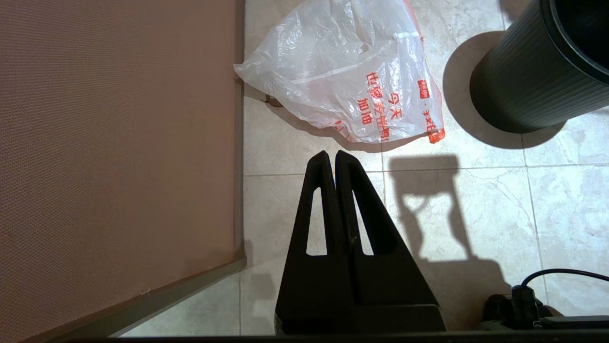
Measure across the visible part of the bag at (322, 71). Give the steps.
Actual size ≈ 37.8 cm
Edge pixels: (235, 71), (428, 71)
Size in pixels = 428 - 235 = 193 px
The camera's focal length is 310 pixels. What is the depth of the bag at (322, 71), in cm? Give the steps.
Depth = focal length * actual size / size in pixels = 310 * 37.8 / 193 = 60.7 cm
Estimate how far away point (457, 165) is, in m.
0.67
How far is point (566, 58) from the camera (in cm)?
41.6
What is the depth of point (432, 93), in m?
0.62
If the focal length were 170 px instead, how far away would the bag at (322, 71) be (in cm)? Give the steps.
Depth = focal length * actual size / size in pixels = 170 * 37.8 / 193 = 33.3 cm
